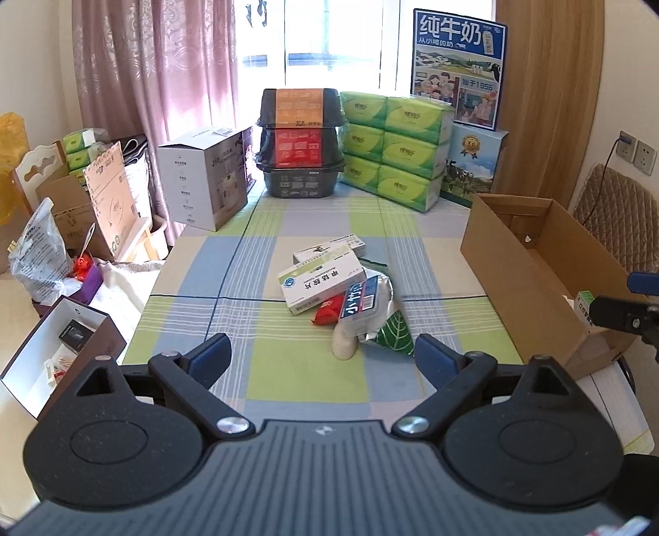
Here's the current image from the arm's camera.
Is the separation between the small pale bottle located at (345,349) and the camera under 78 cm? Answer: Yep
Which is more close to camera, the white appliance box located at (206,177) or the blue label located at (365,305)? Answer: The blue label
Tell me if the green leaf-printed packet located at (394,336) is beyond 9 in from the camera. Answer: Yep
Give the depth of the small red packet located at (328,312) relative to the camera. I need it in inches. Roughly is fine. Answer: 16 in
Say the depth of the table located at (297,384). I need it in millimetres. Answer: 350 mm
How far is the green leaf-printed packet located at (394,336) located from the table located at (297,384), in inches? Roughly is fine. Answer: 5 in
